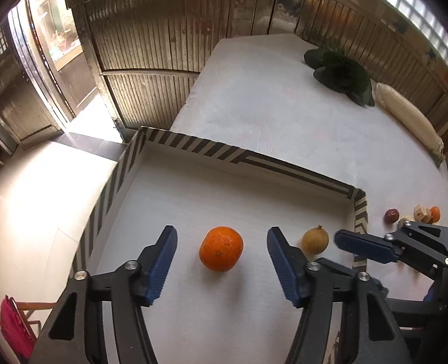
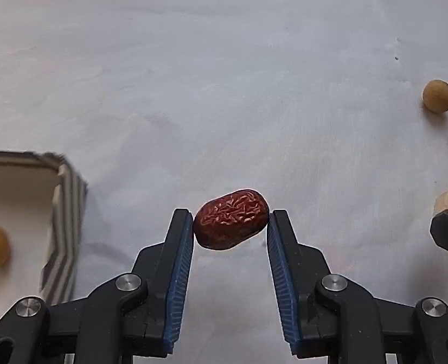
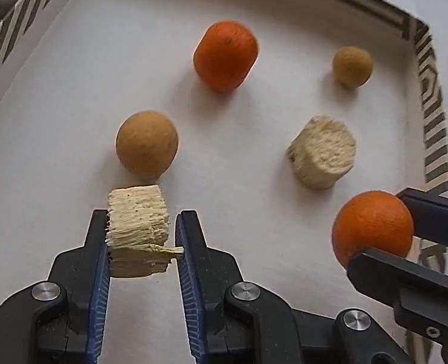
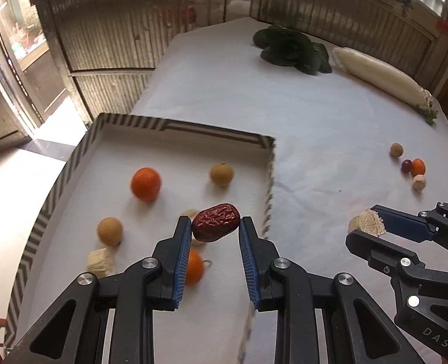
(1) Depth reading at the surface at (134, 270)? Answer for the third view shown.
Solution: approximately 0.111 m
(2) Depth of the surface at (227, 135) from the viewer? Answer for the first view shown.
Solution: approximately 0.198 m
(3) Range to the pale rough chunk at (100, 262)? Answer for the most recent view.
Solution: approximately 0.154 m
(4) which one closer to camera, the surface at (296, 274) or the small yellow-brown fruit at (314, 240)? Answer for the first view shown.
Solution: the surface at (296, 274)
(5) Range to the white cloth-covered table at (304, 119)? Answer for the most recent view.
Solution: approximately 0.297 m
